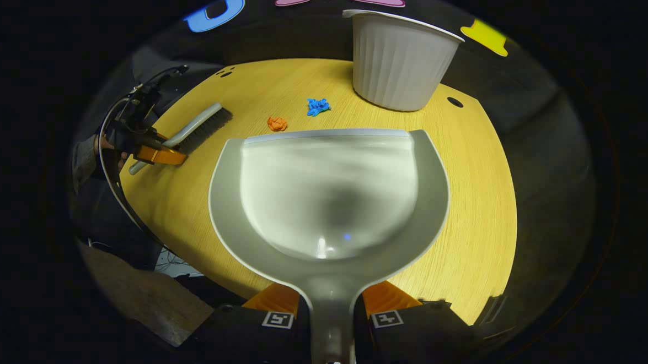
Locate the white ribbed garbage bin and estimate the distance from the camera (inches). x=397, y=64, 9 in
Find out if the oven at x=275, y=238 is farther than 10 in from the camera I can't find the oven in this picture.
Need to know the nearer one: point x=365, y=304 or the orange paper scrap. point x=365, y=304
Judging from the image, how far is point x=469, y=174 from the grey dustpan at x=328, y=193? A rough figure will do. 12 in
